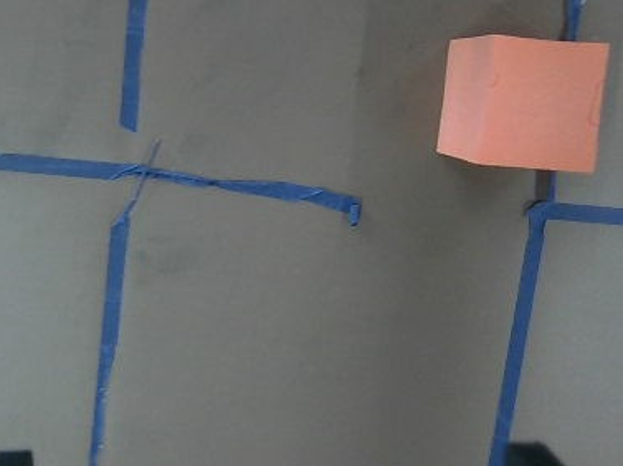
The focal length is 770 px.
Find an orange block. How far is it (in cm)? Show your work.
Position in the image: (524, 98)
Opposite edges: (445, 94), (600, 109)
Apparent size = √((600 − 445)² + (109 − 94)²) = 156 px
Real size ≈ 7.7 cm
Depth = focal length × real size ÷ apparent size = 770 × 7.7 ÷ 156 = 38.0 cm
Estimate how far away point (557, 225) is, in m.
0.44
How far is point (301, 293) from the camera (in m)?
0.44
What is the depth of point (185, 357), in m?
0.45
